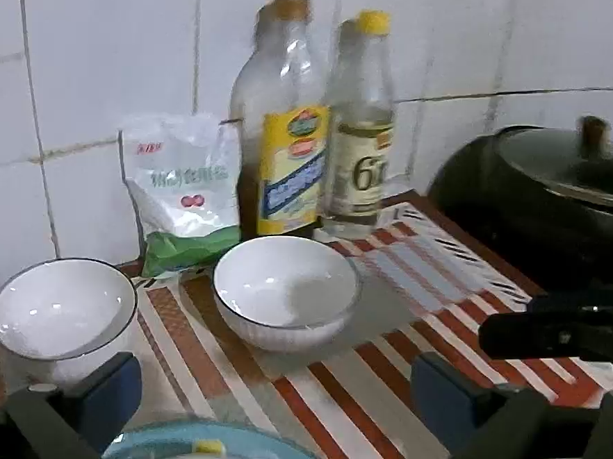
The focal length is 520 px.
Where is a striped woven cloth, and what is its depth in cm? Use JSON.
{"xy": [340, 398], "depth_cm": 39.0}
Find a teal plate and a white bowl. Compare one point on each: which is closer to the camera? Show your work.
Teal plate: pixel (132, 451), depth ~ 29.2 cm
White bowl: pixel (286, 294), depth ~ 46.2 cm
Comparison: 29.2 < 46.2
Closer: teal plate
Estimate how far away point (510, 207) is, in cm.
56.7
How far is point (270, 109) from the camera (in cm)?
46.0
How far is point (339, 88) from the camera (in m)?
0.514
